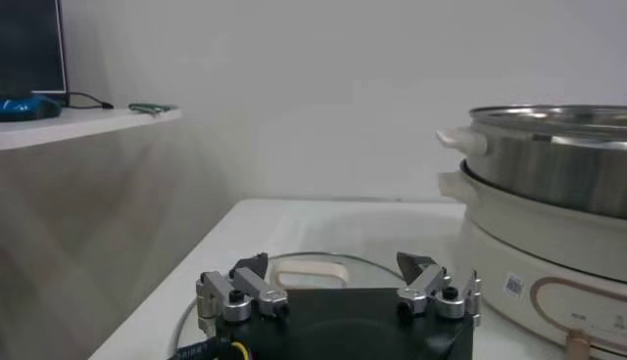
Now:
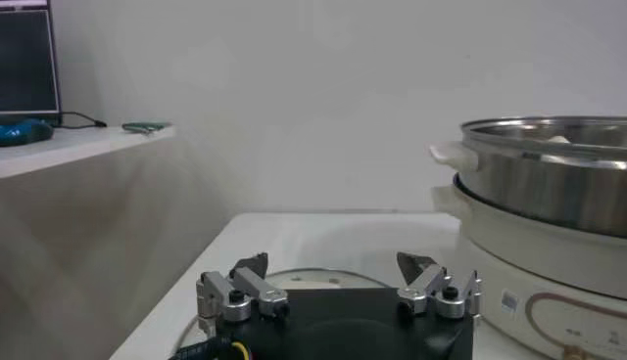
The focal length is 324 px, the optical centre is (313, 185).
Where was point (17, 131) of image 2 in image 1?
[25, 106]
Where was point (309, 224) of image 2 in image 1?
[313, 211]
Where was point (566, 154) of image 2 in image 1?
[578, 135]
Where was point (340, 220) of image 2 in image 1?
[344, 208]
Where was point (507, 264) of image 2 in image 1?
[513, 248]
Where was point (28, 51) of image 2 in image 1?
[36, 30]
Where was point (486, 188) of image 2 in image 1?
[494, 172]
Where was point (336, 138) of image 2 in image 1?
[342, 125]
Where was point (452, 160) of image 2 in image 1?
[460, 144]
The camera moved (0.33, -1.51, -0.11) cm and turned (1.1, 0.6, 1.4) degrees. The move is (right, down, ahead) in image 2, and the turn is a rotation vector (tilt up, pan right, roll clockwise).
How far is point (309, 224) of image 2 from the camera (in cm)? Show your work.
Same point in image 1: (313, 211)
Lens distortion: small
Without the rotation = (313, 211) rotated by (-1.1, -0.6, -1.4) degrees = (310, 217)
Disparity in y = 217 - 224 = -7 px, too small to triangulate
Depth by eye ≈ 68.6 cm
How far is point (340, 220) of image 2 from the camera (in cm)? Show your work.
Same point in image 1: (344, 208)
Lens distortion: small
Without the rotation = (344, 208) rotated by (-1.1, -0.6, -1.4) degrees = (341, 214)
Disparity in y = 214 - 220 = -6 px, too small to triangulate
Depth by eye ≈ 69.8 cm
